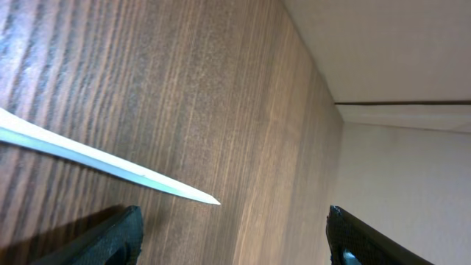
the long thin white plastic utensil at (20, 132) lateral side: left
